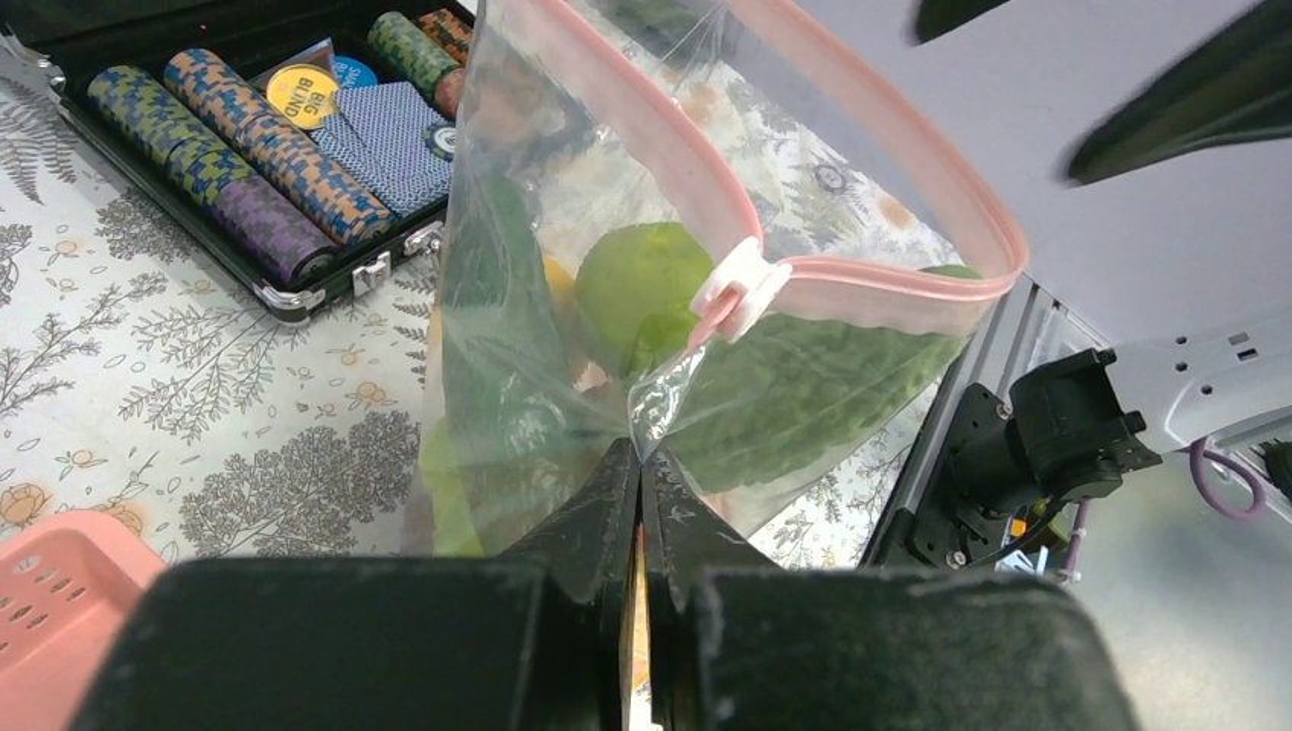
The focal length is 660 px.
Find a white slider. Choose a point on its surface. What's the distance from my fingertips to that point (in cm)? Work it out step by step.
Where the fingertips would meet: at (639, 455), depth ≈ 14.9 cm
White slider: at (747, 274), depth ≈ 10.5 cm
Ahead = object depth - fingertip depth = 10.5 - 14.9 = -4.4 cm
Right of the fingertips ≈ 1.8 cm
Down from the fingertips ≈ -3.4 cm
Straight-line distance = √(ahead² + right² + down²) = √((-4.4)² + 1.8² + (-3.4)²) = 5.8 cm
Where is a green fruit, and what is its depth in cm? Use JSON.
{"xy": [648, 265], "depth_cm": 13.8}
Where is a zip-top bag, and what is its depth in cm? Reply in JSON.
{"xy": [706, 300], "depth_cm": 10.9}
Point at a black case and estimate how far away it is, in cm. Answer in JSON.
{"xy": [73, 37], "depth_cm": 39.9}
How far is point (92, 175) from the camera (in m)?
0.41
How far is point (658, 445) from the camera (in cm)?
12.6
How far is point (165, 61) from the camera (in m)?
0.42
